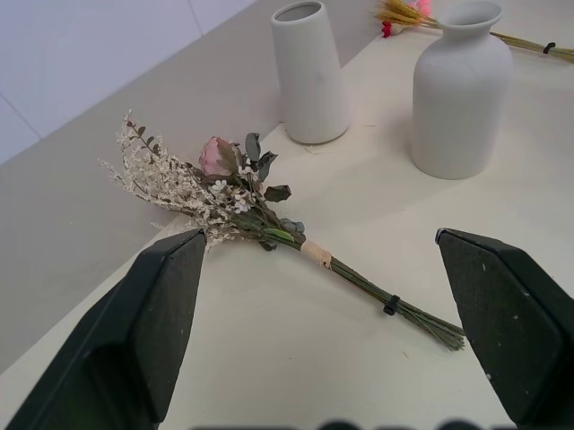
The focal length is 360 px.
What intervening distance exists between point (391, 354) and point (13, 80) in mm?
672

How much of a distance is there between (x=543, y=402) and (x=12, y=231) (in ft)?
1.887

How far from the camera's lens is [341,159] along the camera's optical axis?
40.0 cm

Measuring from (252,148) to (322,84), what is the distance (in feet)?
0.398

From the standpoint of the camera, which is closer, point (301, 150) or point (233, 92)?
point (301, 150)

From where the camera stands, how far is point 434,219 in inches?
12.49

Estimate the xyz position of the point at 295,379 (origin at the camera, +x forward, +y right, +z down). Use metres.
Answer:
(0.258, 0.006, 0.120)

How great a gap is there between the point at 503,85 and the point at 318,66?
6.59 inches

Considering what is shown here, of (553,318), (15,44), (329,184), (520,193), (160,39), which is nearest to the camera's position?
(553,318)

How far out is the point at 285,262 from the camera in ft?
1.068

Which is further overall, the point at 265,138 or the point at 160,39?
the point at 160,39

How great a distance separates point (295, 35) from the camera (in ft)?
1.094

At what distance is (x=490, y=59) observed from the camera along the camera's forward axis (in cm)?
26.4

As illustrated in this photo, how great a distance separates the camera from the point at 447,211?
0.320 m

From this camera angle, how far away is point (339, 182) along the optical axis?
0.377 m

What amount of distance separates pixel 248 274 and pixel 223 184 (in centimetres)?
8.9

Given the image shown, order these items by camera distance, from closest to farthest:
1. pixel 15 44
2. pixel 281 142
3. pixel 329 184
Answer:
1. pixel 329 184
2. pixel 281 142
3. pixel 15 44

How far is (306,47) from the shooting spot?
0.341 m

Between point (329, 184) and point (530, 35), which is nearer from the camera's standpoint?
point (329, 184)

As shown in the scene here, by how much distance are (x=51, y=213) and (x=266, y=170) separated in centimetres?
34.4

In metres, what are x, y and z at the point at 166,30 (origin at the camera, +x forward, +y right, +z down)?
(0.710, -0.245, -0.378)

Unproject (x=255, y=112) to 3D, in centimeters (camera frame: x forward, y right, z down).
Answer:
(50.7, -4.6, -14.9)

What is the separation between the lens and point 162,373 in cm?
7.1
